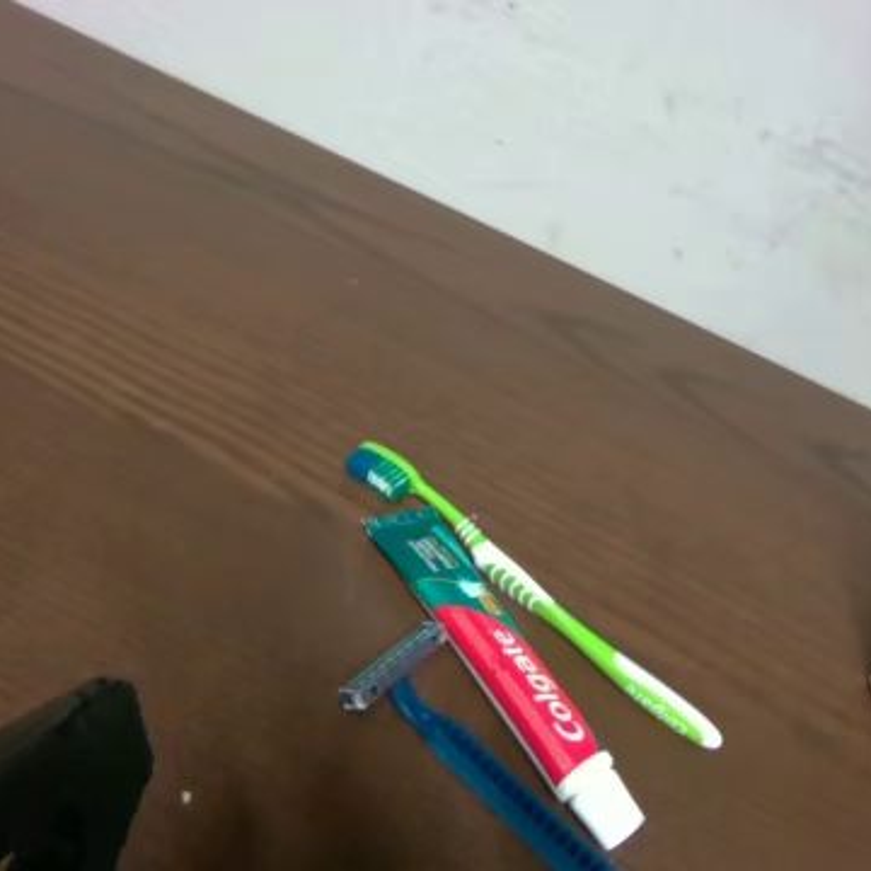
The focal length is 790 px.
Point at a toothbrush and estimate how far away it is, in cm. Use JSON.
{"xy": [378, 468], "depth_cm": 33.1}
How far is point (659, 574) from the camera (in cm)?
36.3
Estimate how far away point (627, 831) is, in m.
0.243
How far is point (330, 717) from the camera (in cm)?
25.0
